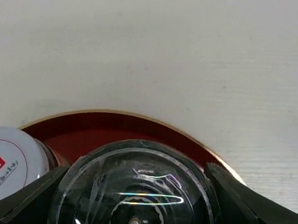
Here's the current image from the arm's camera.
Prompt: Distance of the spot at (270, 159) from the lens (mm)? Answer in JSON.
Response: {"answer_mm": 275}

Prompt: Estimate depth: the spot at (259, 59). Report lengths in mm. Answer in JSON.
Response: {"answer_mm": 307}

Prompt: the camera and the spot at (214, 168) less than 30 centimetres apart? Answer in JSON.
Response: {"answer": true}

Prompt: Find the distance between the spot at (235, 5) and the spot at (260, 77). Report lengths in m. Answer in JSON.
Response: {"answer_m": 0.082}

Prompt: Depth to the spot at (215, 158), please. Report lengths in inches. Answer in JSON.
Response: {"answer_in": 10.0}

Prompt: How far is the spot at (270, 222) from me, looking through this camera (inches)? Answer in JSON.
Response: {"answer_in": 3.1}

